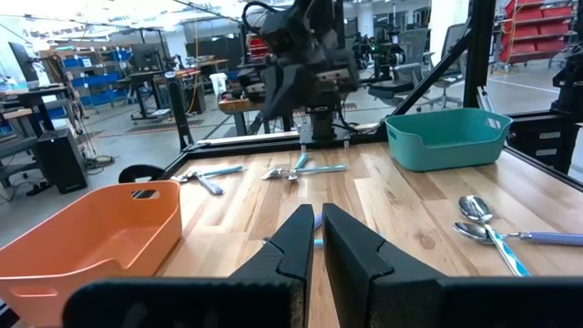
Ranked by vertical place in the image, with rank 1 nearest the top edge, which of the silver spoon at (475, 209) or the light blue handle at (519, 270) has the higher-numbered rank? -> The light blue handle.
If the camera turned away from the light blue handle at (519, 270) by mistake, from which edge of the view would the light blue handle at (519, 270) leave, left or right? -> Right.
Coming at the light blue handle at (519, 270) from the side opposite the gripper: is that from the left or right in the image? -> Right.
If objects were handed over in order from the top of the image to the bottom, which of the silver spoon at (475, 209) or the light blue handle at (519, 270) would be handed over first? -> The silver spoon.
